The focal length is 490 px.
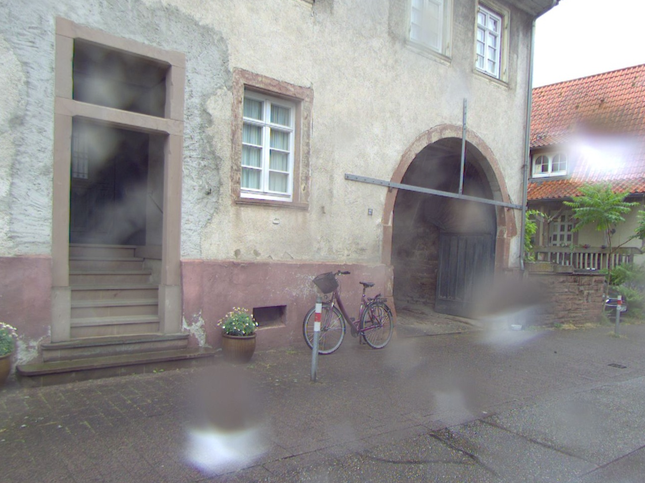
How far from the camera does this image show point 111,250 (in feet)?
23.4

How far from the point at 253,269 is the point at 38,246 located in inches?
105

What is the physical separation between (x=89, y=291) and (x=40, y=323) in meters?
1.12

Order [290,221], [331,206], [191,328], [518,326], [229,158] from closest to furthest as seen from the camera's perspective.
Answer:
[191,328]
[229,158]
[290,221]
[331,206]
[518,326]

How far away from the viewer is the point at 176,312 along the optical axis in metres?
6.10

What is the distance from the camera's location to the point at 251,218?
6830 millimetres

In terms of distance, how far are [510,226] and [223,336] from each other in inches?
303

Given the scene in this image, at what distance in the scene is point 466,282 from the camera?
11687 millimetres

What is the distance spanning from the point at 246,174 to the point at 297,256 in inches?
53.6

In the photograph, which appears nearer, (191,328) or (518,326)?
(191,328)

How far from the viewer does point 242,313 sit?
20.6 ft

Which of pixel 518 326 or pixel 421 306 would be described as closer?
pixel 518 326

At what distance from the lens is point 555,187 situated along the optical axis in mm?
19731

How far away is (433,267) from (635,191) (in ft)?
30.3

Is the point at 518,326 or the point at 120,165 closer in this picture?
the point at 120,165

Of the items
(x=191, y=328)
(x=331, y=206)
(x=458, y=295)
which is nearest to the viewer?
(x=191, y=328)

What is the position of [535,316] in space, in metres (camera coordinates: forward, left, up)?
(11.89, -4.98, -1.72)

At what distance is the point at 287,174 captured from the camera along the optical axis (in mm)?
7483

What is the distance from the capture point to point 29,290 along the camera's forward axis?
16.2 feet

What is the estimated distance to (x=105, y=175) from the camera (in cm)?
732

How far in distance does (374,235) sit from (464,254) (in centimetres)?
405

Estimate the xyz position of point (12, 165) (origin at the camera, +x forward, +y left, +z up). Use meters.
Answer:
(4.92, 3.18, 0.75)

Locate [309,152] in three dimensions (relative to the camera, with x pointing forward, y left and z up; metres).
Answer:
(7.50, 0.20, 1.28)
